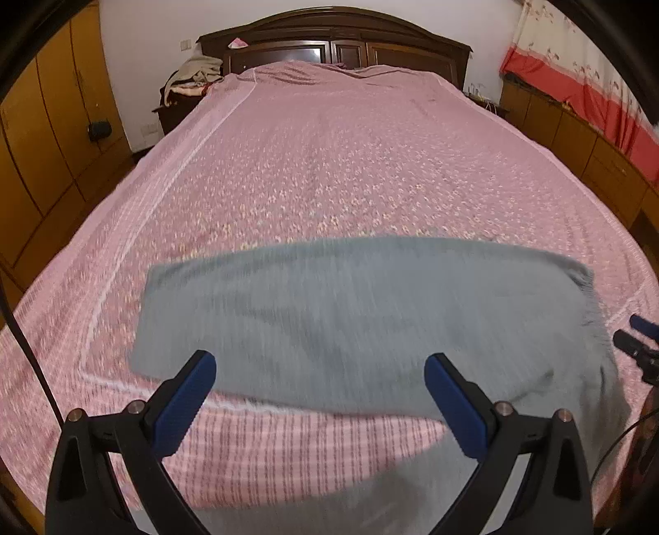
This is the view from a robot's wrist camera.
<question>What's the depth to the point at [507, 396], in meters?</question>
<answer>Roughly 0.159m from the viewpoint.</answer>
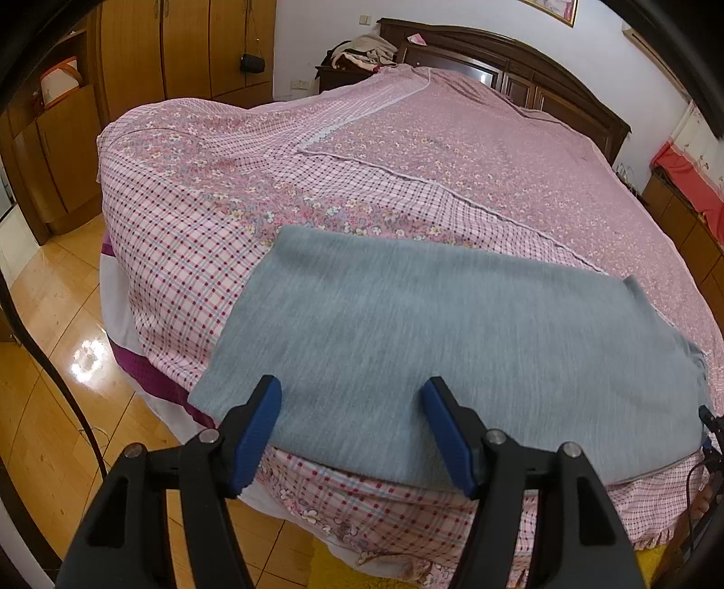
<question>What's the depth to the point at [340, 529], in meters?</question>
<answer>Roughly 0.109m from the viewpoint.</answer>
